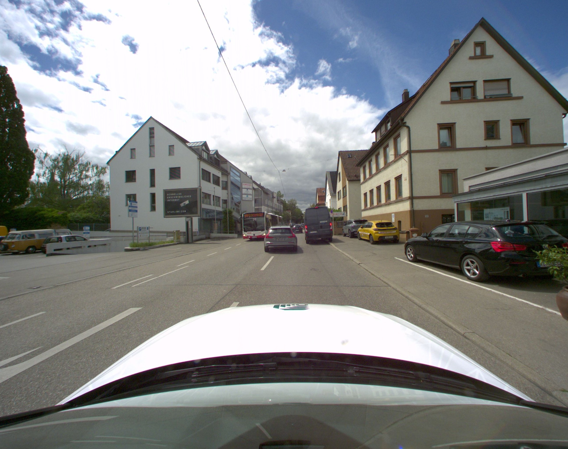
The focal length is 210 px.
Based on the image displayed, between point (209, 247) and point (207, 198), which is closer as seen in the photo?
point (209, 247)

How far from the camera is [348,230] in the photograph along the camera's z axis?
18.5 m

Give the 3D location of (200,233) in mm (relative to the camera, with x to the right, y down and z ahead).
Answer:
(-10075, 1208, 24515)

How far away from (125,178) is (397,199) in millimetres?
33741

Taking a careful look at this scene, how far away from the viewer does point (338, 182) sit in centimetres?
3636

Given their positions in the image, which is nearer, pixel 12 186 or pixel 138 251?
pixel 138 251

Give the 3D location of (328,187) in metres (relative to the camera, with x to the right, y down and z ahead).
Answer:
(9.40, -7.98, 48.84)

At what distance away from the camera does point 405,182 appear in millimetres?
13773

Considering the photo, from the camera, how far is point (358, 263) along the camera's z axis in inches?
312

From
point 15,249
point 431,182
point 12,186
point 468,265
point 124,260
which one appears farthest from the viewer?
point 12,186

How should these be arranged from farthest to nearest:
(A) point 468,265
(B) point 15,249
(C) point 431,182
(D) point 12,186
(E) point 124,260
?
(D) point 12,186
(B) point 15,249
(C) point 431,182
(E) point 124,260
(A) point 468,265

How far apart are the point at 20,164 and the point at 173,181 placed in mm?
24417

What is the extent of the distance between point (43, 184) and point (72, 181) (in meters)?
5.00

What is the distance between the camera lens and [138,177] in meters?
28.9

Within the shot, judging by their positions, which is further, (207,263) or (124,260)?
(124,260)

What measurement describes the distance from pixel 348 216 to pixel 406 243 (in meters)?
21.9

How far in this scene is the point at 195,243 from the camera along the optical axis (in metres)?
20.7

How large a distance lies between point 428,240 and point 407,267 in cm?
105

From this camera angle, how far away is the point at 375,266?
23.4 ft

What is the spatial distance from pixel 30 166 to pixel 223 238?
1331 inches

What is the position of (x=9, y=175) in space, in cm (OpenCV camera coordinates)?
(-3908, -667, 2978)

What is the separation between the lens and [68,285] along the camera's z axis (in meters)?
6.22

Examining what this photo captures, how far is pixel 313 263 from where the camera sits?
27.1 ft
